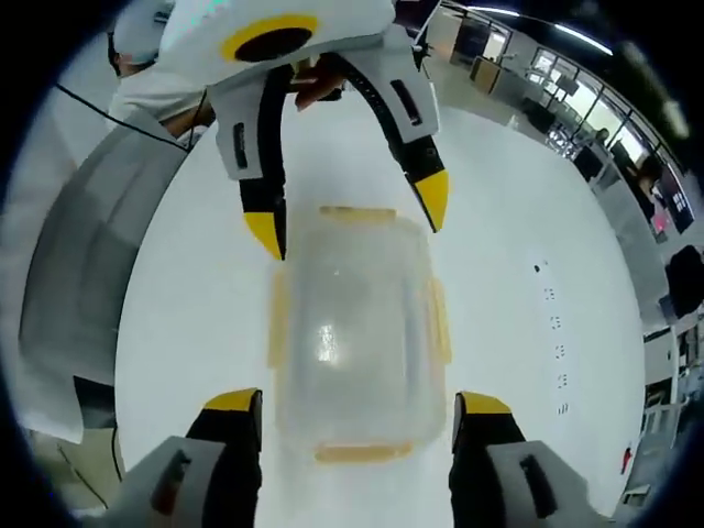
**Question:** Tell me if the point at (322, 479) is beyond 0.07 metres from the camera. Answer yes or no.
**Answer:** yes

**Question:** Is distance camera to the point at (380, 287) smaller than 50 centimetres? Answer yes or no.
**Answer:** yes

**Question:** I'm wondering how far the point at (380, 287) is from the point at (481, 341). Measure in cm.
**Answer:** 12.5 centimetres

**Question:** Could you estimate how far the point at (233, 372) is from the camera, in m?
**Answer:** 0.186 metres

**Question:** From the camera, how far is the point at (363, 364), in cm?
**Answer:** 20.0 centimetres

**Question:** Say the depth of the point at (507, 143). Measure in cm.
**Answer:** 41.1 centimetres

